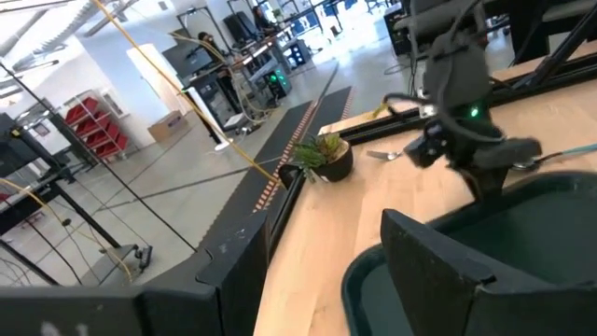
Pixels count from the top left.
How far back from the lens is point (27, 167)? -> 215.9 cm
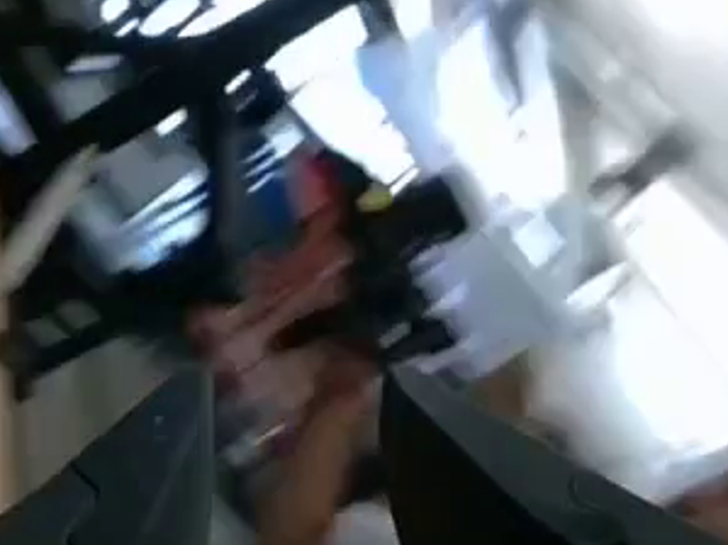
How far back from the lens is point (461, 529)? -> 8.1 cm
